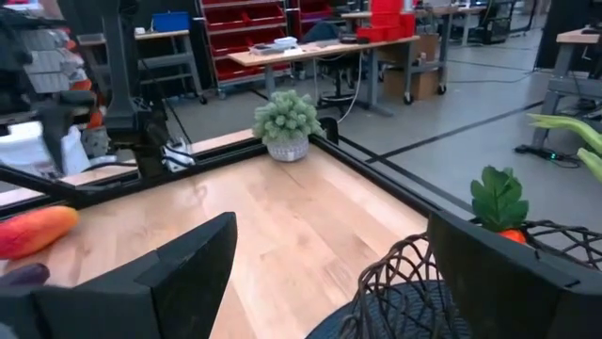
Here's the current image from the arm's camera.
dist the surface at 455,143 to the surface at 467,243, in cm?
approx 263.4 centimetres
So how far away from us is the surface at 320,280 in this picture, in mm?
About 382 millimetres.
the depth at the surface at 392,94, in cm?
Close to 353.8 centimetres.
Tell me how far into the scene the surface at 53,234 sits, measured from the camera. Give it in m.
Close to 0.479 metres.
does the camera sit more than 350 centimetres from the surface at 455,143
No.
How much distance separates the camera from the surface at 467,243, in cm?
About 8.4 centimetres from the camera.
